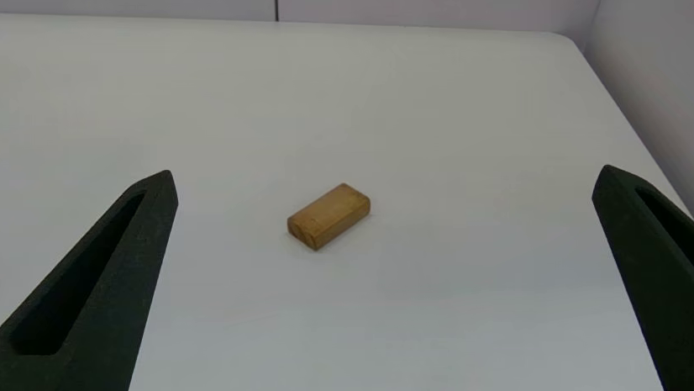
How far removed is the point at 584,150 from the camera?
0.489 metres

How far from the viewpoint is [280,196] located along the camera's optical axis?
1.385 ft

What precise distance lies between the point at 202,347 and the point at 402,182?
207mm

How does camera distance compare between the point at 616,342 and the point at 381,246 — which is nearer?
the point at 616,342

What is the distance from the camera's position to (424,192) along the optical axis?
432 millimetres

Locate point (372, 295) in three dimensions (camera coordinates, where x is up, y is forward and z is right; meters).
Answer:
(-0.064, 0.348, 0.016)

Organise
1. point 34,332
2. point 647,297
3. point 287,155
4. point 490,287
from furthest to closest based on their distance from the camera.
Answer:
point 287,155 → point 490,287 → point 647,297 → point 34,332

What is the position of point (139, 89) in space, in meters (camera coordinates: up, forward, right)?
(0.108, 0.548, -0.211)

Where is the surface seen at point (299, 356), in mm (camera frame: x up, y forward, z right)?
(-93, 310, -28)

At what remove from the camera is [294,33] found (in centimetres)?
66.8

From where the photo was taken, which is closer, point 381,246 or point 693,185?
point 381,246

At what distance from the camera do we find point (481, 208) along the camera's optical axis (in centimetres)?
42.0

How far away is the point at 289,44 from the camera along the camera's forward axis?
0.642 m

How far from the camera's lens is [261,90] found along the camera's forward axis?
553 mm

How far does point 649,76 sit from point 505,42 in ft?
0.561

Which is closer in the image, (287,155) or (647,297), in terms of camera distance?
(647,297)

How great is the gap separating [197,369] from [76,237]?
0.484 ft

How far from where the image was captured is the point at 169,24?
68.0 centimetres

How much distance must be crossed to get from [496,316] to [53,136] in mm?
404

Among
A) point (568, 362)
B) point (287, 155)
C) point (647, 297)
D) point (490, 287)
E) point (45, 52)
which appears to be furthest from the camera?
point (45, 52)

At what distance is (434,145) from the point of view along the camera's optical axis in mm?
486

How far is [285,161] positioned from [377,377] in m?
0.217

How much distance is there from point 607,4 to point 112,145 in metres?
0.573
